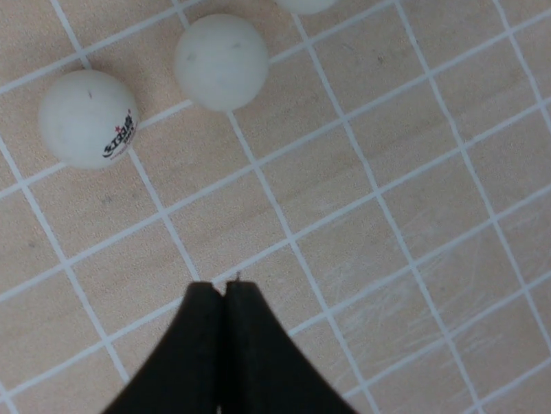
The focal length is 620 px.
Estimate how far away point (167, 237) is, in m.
0.28
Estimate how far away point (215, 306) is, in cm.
10.3
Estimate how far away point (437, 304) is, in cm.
30.3
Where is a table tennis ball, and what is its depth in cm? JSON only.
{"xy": [87, 115], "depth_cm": 23.4}
